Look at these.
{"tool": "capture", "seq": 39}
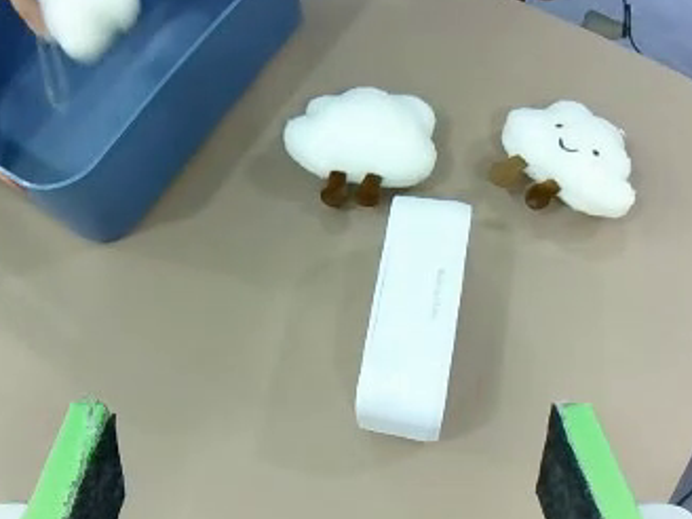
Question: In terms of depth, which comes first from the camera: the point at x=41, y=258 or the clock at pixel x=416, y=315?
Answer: Looks like the clock at pixel x=416, y=315.

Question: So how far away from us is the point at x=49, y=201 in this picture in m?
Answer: About 0.454 m from the camera.

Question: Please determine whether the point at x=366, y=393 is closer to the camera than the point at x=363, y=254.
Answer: yep

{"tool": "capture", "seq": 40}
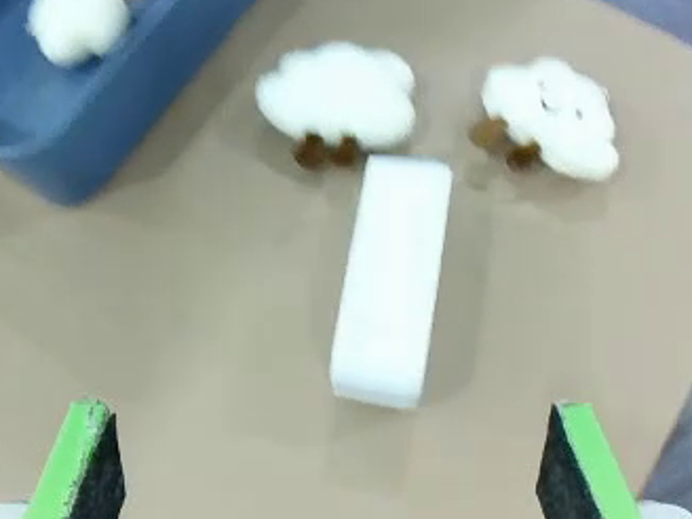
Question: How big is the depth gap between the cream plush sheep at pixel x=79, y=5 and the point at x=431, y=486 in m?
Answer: The cream plush sheep at pixel x=79, y=5 is 0.064 m farther back.

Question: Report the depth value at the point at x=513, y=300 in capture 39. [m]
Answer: 0.487 m from the camera.

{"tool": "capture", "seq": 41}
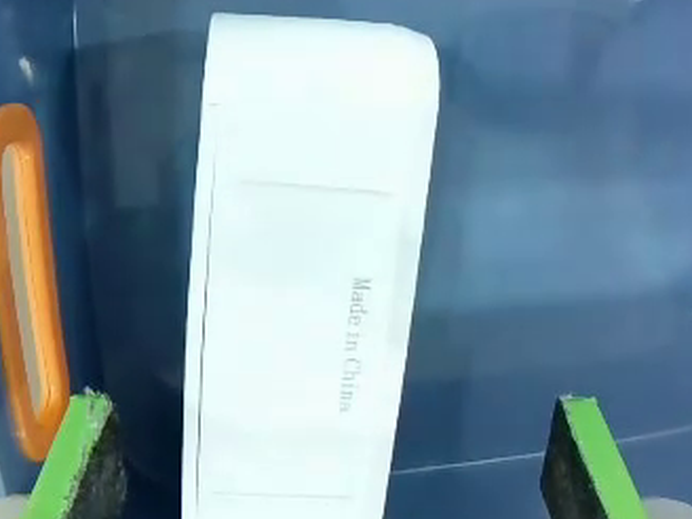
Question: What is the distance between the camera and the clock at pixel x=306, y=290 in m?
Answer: Estimated at 0.154 m.

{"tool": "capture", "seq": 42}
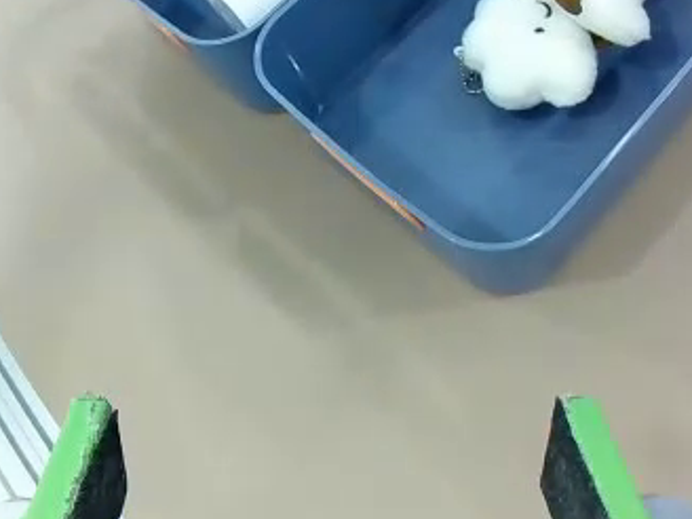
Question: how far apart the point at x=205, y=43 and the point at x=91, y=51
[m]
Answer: About 0.204 m apart.

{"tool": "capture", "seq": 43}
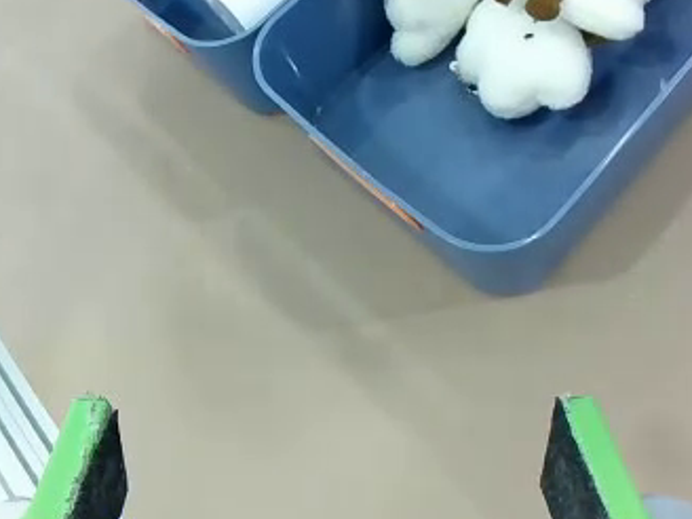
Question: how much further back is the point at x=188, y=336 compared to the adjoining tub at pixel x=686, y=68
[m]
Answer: 0.124 m farther.

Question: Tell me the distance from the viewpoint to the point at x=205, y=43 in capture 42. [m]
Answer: I'd estimate 0.419 m.

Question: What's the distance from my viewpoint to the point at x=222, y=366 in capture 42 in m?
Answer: 0.452 m from the camera.

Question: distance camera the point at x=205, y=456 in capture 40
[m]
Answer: About 0.440 m from the camera.

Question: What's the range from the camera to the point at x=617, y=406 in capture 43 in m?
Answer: 0.389 m or so.

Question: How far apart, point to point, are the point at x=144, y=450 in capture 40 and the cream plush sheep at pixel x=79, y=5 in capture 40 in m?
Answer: It comes to 0.306 m.

